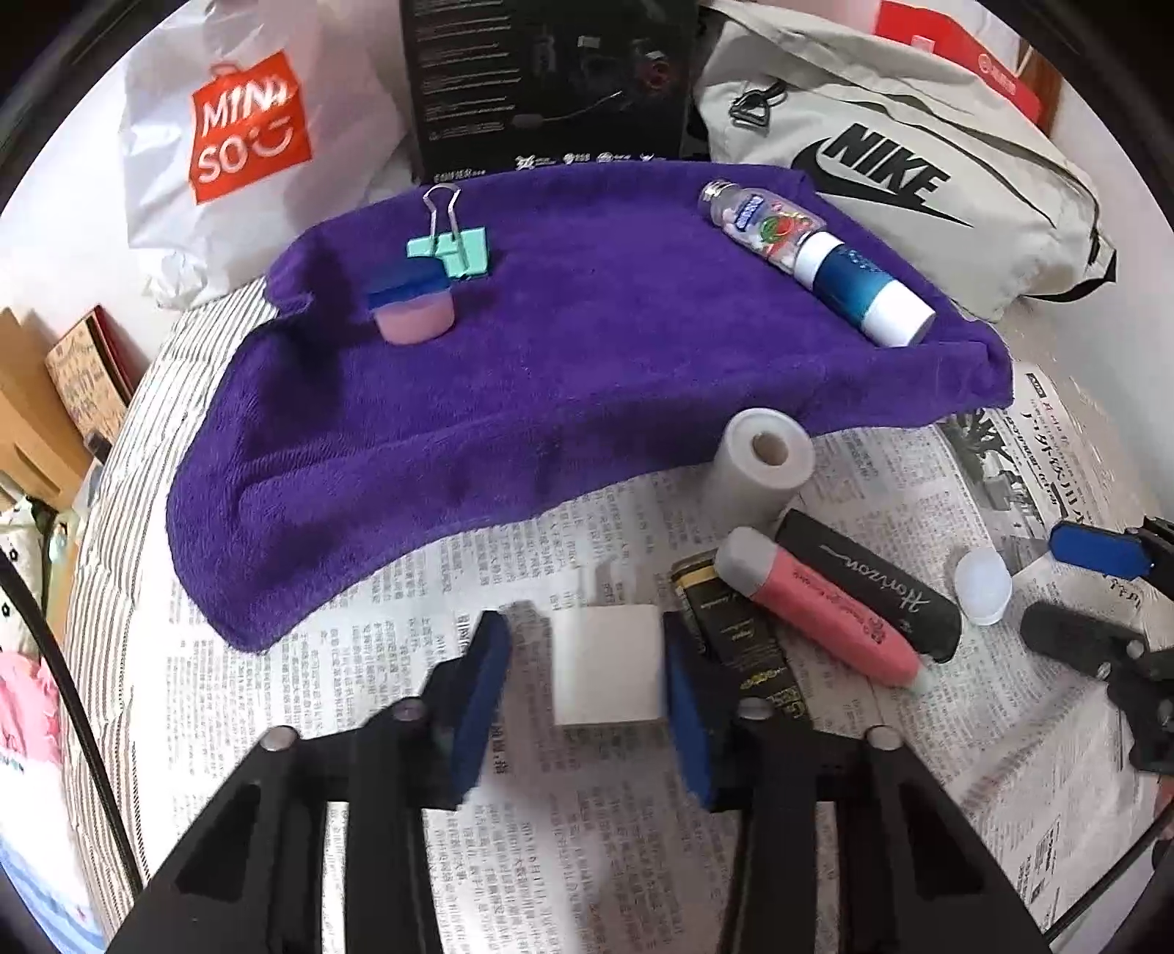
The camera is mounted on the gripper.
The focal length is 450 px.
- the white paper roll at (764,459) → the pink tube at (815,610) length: 5cm
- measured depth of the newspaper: 12cm
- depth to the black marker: 12cm
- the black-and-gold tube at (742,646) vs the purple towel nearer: the black-and-gold tube
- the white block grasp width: 3cm
